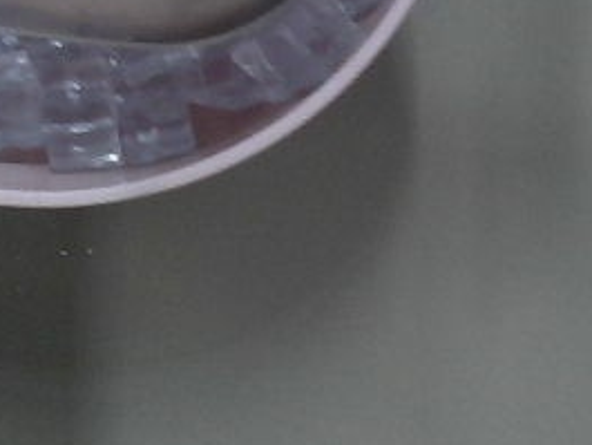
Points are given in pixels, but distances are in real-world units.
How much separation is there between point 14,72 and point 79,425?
0.118 metres

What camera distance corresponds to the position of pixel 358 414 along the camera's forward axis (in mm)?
336

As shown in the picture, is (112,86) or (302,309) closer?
(112,86)

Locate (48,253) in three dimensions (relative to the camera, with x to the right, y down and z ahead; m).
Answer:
(-0.080, 0.010, 0.336)

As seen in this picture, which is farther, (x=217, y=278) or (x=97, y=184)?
(x=217, y=278)

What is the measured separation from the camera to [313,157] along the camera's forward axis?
0.342m

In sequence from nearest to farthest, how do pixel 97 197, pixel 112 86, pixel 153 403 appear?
1. pixel 97 197
2. pixel 112 86
3. pixel 153 403

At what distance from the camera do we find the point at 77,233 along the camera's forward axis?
337mm

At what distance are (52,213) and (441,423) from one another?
0.144 m

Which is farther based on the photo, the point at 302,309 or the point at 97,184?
the point at 302,309

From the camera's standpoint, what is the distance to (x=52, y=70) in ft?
0.924

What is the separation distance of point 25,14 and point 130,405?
133 mm

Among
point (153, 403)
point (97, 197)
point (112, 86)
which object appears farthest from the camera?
point (153, 403)

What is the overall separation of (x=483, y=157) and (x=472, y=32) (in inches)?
1.65

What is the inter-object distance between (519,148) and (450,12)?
5.1 cm

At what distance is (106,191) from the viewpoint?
23.9 cm

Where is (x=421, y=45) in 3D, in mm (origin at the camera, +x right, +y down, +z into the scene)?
(42, -58, 347)

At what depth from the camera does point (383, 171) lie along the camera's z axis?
0.343 meters

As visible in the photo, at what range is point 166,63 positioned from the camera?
0.928 feet

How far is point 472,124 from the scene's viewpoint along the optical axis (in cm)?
34.6

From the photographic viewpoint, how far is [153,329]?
335 millimetres

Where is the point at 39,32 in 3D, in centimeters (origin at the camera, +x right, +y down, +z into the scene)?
(-6.4, -4.7, 26.4)

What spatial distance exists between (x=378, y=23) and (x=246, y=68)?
0.146ft
